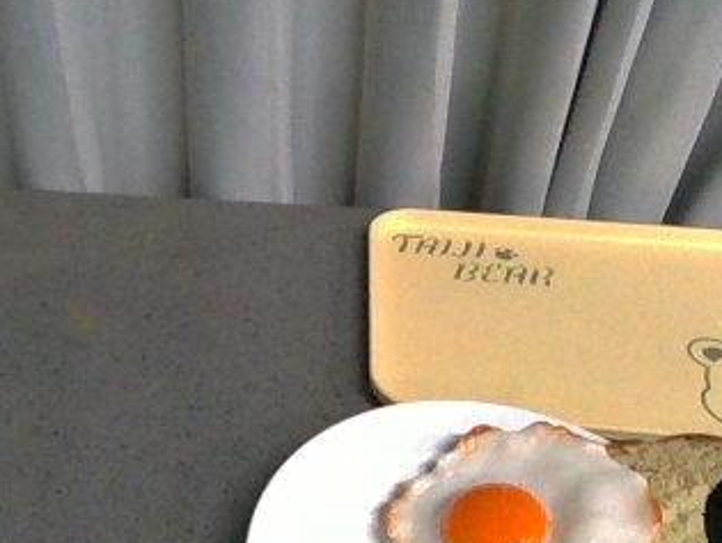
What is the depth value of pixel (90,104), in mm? 643
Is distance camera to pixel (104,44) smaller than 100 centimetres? yes
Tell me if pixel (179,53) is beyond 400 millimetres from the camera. yes
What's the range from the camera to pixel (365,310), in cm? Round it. 58
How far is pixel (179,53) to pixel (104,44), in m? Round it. 0.05
